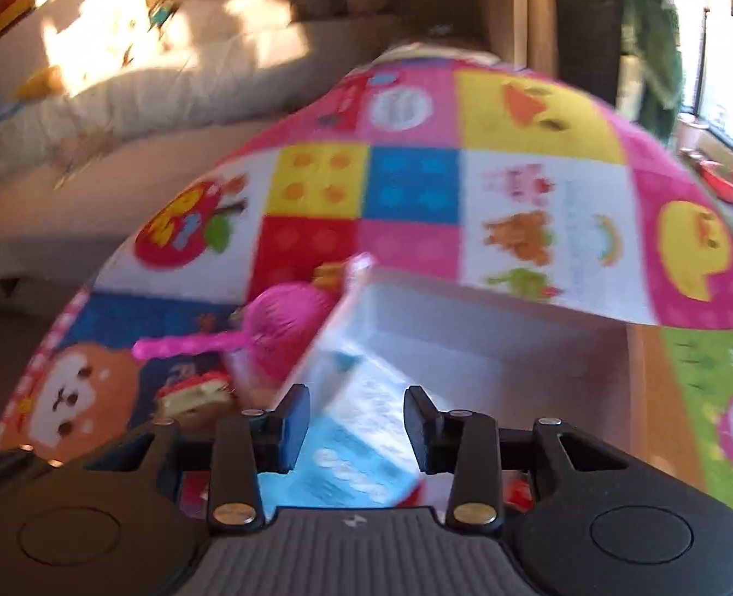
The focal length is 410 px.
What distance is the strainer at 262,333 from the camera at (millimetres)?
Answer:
282 millimeters
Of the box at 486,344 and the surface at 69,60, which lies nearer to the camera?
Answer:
the box at 486,344
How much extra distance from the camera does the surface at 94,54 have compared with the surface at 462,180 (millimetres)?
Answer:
783 millimeters
